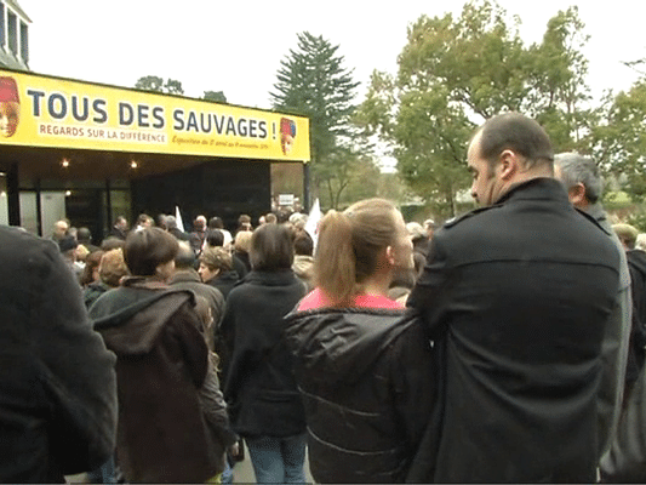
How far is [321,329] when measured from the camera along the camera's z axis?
239cm

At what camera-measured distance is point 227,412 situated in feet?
13.2

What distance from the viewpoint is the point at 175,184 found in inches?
855

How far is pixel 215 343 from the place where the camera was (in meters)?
5.47

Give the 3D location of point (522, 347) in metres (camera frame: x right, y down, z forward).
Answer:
(0.55, 0.29, 1.99)

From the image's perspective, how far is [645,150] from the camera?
2874 centimetres

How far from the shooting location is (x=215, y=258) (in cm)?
610

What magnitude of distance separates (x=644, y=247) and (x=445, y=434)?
23.3 feet

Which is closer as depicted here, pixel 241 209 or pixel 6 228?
pixel 6 228

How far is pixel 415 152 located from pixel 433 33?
5.91 m

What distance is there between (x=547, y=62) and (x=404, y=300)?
102ft

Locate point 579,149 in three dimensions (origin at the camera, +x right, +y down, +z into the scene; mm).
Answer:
(11079, -3997, 31452)

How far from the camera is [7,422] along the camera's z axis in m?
1.88

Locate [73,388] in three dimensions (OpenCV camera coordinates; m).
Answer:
(-0.67, 0.39, 1.98)

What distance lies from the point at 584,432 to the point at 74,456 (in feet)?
4.73

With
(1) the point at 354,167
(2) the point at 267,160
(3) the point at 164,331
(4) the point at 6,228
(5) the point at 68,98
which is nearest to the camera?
(4) the point at 6,228

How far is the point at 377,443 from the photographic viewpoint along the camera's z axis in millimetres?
2276

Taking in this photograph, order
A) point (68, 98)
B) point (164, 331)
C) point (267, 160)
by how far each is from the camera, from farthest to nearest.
point (267, 160)
point (68, 98)
point (164, 331)

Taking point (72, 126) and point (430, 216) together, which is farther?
point (430, 216)

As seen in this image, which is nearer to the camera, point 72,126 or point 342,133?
point 72,126

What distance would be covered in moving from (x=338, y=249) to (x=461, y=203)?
3690 centimetres

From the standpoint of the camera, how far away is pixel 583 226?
2150 millimetres

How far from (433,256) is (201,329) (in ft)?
6.07
